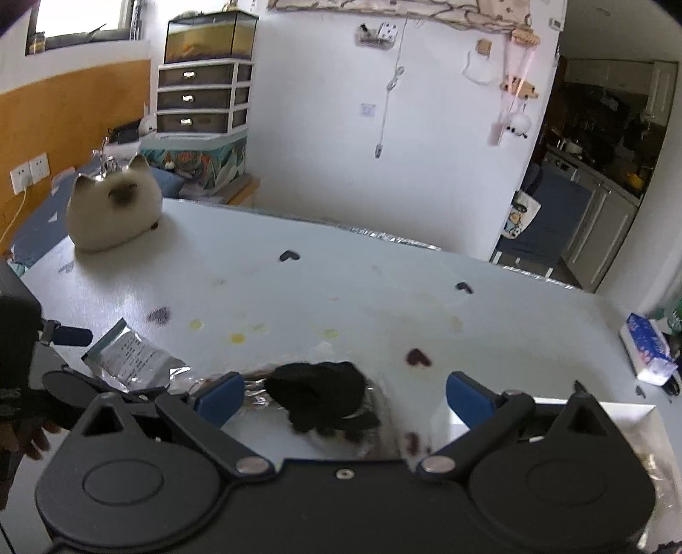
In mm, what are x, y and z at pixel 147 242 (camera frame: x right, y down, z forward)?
(-309, -82, 415)

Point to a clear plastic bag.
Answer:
(375,431)

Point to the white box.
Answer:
(636,415)

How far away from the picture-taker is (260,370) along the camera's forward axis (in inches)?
11.00

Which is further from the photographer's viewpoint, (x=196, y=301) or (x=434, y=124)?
(x=434, y=124)

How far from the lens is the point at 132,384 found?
24.0 centimetres

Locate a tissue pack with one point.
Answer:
(648, 350)

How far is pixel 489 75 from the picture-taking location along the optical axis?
0.881 meters

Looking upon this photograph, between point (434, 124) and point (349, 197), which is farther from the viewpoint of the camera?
point (349, 197)

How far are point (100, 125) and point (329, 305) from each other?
1.273 m

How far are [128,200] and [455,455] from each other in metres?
0.506

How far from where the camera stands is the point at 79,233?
0.346m

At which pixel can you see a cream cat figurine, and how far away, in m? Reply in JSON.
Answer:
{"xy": [113, 209], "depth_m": 0.360}

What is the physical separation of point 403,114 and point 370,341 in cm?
104.1

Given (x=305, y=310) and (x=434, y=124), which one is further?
(x=434, y=124)

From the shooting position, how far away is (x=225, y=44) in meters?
0.771

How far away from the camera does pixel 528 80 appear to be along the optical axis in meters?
0.842

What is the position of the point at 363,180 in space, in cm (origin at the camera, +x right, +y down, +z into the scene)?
(6.5, -47.2, 123.9)

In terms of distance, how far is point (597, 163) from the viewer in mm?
2010

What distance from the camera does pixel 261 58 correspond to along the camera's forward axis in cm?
95.6

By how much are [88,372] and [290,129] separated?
3.880 feet
